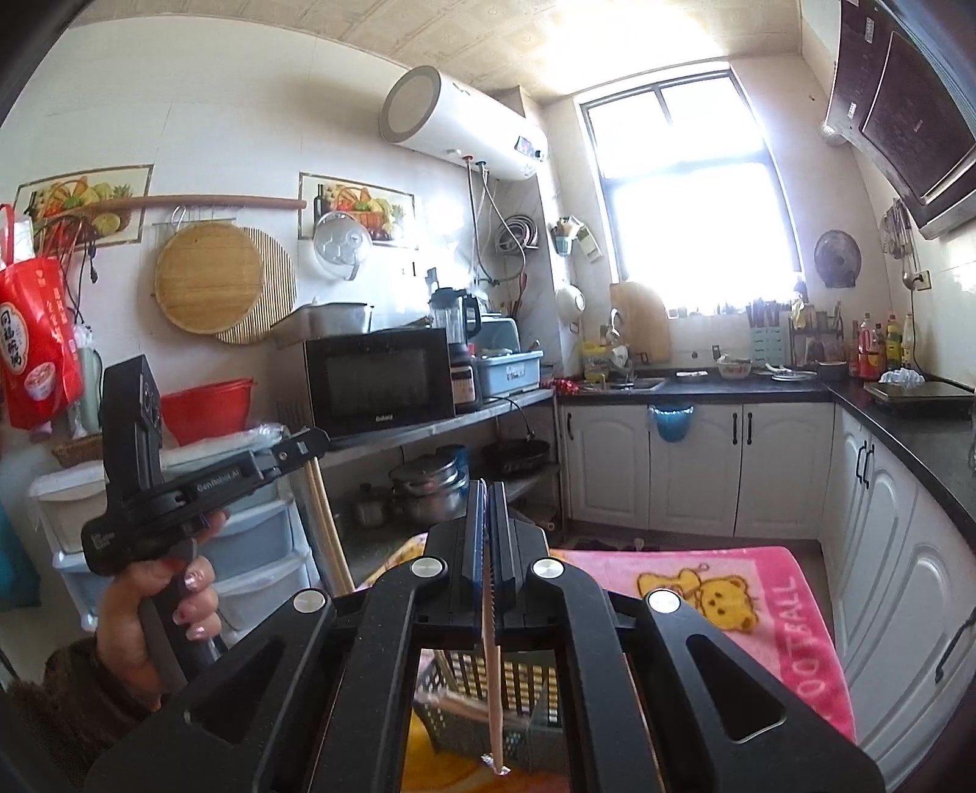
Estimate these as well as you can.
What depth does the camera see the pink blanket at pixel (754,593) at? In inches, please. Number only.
16.7
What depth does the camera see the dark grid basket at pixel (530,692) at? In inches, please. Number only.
11.5
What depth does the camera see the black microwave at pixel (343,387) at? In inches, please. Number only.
35.5
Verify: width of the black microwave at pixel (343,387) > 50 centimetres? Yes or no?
no
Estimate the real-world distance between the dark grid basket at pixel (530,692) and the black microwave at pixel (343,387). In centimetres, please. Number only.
80.2
